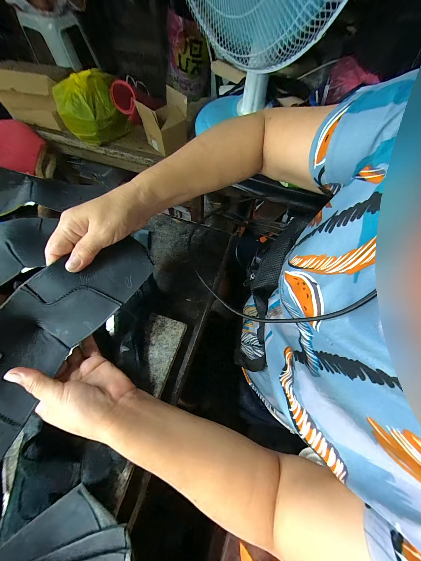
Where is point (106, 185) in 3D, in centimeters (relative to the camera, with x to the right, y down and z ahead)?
(-59.7, -54.4, 116.1)

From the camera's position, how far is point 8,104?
89.6cm

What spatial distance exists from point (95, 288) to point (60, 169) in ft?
4.279

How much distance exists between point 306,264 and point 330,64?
0.740 metres

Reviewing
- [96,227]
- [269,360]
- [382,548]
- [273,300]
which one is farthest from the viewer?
[273,300]

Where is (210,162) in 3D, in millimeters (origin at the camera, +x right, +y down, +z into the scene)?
(0, -156, 267)

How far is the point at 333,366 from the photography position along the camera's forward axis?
7.84 inches

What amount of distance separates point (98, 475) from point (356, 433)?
27.9cm

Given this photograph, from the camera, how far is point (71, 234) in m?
0.216

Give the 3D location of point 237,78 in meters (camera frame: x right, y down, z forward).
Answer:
(0.087, -0.643, 0.643)

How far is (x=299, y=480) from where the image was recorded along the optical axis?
214 millimetres

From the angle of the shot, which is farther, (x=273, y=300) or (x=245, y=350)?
(x=245, y=350)

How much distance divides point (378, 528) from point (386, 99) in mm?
321

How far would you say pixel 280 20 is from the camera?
34.5 centimetres

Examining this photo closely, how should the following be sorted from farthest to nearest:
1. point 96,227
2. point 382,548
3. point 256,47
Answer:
1. point 256,47
2. point 96,227
3. point 382,548

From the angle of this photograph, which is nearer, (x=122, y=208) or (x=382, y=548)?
(x=382, y=548)

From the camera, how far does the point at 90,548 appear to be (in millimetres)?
213

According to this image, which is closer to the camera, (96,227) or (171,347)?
(96,227)

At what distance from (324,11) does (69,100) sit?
0.864m

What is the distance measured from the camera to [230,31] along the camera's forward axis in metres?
0.421

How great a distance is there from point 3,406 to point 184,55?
84.38 inches

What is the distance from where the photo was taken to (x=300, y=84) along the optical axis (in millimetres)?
646

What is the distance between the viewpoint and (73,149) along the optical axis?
1.015m
